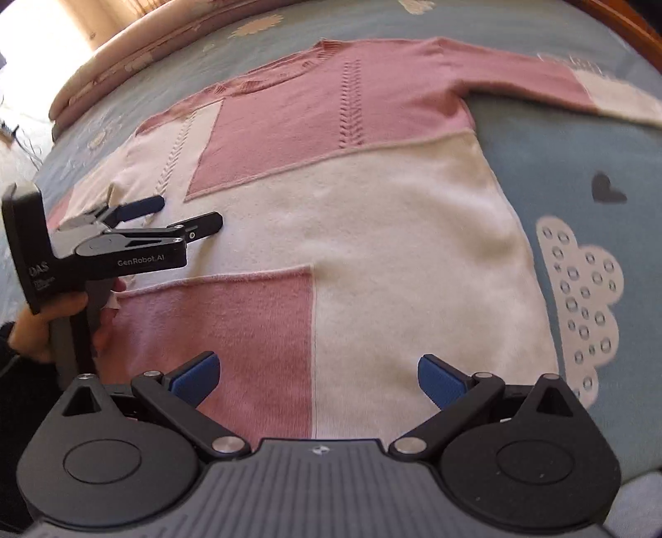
The camera sees the sweater located at (393, 215) at a depth of 20.8 cm.
Weighing the spot at (420, 200) against the spot at (383, 431) for camera distance, the nearer is the spot at (383, 431).
The spot at (122, 235) is at a depth of 20.5 cm.
Of the spot at (227, 124) and the spot at (263, 419), the one with the larger depth is the spot at (227, 124).
The image puts the spot at (315, 217) at a depth of 22.8 cm.
The z-distance from the camera to the spot at (366, 369) is 17.4 cm.
Taking depth into account, the sweater located at (393, 215) and the spot at (383, 431) are 14.1 cm apart.
